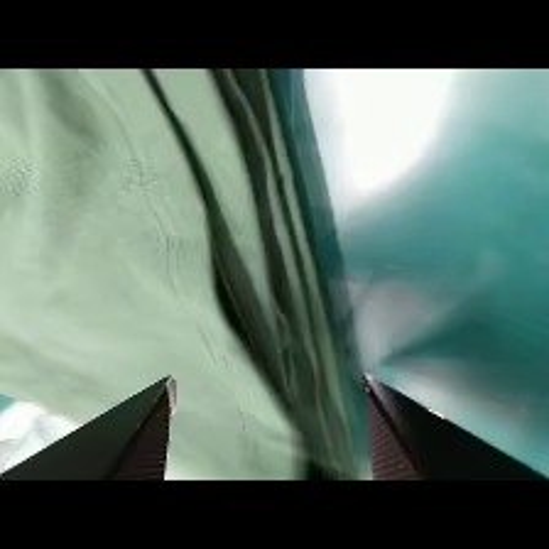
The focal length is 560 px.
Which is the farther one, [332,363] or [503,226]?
[332,363]

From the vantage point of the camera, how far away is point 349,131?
0.420 feet

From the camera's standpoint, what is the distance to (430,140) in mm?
119

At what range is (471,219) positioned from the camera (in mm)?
123

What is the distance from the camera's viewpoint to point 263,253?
6.08 inches

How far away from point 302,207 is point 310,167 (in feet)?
0.035

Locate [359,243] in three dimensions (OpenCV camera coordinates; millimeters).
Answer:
(31, -16, 143)

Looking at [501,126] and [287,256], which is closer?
[501,126]

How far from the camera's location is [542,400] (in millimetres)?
138

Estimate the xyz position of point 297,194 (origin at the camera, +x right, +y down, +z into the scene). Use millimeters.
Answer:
(15, -28, 143)

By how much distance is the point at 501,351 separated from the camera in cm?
13.7

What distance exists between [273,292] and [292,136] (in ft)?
0.147

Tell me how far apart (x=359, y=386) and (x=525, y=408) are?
0.045 metres

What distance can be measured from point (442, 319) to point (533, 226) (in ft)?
0.108

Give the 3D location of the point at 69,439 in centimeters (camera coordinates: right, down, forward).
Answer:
(-3.7, 2.9, 12.3)

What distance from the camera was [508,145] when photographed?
111mm

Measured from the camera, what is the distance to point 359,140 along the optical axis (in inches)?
5.04

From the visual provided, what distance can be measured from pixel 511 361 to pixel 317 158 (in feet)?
0.224

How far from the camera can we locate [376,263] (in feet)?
0.469

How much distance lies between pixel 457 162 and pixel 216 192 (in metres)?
0.061
